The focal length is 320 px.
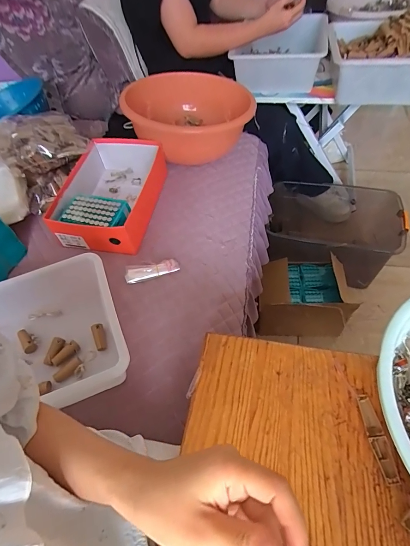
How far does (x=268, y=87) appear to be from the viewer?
0.98 m

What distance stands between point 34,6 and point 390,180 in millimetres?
1438

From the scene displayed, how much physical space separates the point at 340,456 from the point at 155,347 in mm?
343

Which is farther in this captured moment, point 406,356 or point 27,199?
point 27,199

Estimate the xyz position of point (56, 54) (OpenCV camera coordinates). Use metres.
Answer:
(-0.469, -0.691, 1.003)

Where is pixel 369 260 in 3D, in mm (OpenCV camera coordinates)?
(539, -42, 1042)

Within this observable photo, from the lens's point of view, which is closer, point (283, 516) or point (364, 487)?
point (283, 516)

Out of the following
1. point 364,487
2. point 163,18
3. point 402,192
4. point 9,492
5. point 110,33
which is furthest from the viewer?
point 402,192

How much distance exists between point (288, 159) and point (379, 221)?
1.412 feet

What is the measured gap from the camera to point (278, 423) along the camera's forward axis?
1.386ft

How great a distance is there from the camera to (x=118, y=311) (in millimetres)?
630

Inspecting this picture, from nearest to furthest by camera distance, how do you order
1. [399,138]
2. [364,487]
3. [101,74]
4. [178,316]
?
[364,487] < [178,316] < [101,74] < [399,138]

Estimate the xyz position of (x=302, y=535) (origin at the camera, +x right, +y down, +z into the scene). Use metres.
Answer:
(0.054, 0.145, 0.175)

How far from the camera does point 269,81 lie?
37.92 inches

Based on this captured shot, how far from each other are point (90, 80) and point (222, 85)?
46.1cm

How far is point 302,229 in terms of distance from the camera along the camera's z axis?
1344mm

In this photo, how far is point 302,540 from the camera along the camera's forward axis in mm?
174

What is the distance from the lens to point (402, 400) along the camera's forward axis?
38.0 cm

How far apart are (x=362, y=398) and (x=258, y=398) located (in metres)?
0.14

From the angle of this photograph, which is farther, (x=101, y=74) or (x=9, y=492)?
(x=101, y=74)

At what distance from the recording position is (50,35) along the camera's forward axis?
97.3 centimetres

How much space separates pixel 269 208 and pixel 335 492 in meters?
0.74

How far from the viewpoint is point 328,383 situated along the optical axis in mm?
448
